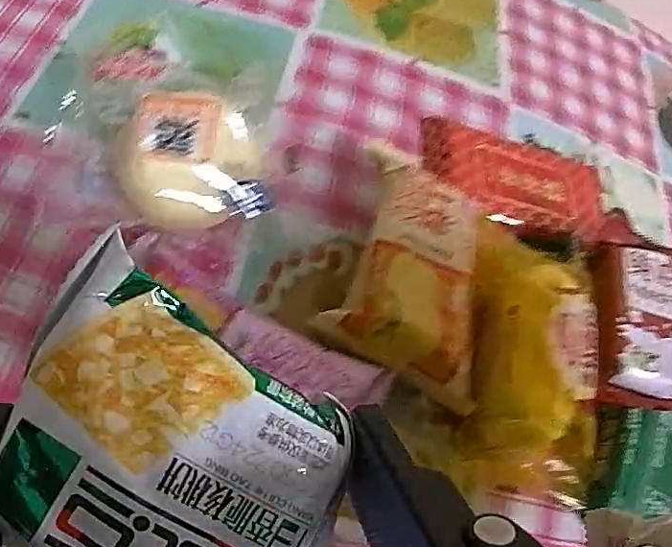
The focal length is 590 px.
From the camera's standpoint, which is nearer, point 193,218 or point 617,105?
point 193,218

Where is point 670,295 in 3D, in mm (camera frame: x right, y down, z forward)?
(154, 10, 237)

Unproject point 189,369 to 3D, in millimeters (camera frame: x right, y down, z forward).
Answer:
(-24, 16, 97)

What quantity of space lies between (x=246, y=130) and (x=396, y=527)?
0.174 m

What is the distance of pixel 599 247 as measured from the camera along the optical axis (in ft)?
0.814

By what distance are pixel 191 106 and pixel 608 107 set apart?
28.8cm

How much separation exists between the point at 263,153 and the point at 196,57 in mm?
68

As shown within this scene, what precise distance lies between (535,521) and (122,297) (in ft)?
0.667

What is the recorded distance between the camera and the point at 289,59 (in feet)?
0.978

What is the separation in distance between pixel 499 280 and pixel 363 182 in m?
0.079

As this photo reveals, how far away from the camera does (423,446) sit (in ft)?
0.736

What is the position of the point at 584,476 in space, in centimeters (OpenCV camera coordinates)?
(10.6, 8.0, 21.8)

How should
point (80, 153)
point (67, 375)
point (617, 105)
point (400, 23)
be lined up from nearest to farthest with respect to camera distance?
1. point (67, 375)
2. point (80, 153)
3. point (400, 23)
4. point (617, 105)

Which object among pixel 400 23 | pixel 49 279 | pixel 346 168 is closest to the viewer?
pixel 49 279

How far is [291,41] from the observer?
30.5 cm

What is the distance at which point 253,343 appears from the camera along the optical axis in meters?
0.185

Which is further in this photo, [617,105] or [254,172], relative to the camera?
[617,105]

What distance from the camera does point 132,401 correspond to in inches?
3.59

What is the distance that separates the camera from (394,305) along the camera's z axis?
0.675ft

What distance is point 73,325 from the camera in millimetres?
92

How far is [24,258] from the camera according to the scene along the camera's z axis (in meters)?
0.208

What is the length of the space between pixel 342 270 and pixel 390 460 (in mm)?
157

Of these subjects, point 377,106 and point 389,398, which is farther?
point 377,106
